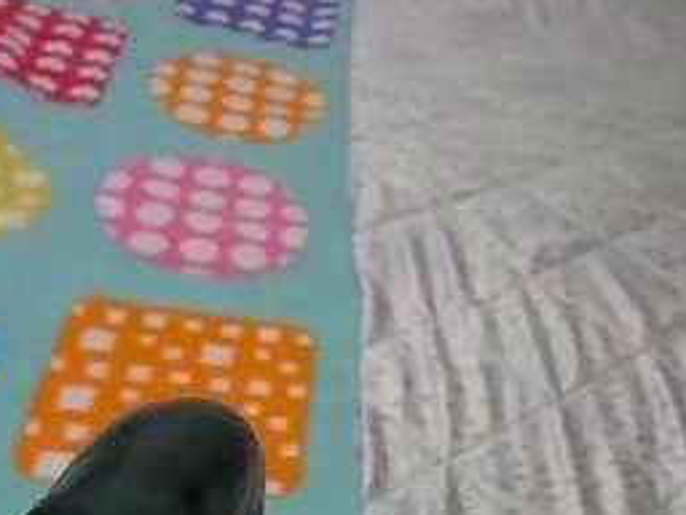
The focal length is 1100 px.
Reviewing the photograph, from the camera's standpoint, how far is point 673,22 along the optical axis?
117.4 cm

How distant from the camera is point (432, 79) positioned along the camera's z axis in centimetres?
91.9

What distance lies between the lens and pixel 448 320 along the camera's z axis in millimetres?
652

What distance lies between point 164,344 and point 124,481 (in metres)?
0.513

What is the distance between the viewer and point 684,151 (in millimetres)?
918

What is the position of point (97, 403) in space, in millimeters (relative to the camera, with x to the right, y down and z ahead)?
(-115, 71, 546)

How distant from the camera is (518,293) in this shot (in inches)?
27.21

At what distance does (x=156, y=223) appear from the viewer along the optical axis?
677mm

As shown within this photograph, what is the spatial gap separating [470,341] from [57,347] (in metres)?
0.224

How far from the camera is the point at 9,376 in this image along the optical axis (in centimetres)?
55.0

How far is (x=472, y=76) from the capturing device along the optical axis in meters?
0.942

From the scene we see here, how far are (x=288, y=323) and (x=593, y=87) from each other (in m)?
0.476

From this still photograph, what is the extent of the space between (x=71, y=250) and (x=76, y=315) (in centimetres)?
5.6

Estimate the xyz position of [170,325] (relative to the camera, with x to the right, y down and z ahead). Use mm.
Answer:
(-89, 38, 604)

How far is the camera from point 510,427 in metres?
0.583

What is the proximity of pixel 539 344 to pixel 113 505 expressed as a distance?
1.932ft

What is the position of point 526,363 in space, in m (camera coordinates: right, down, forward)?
(0.108, 0.062, 0.633)

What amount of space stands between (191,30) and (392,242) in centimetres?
27.5
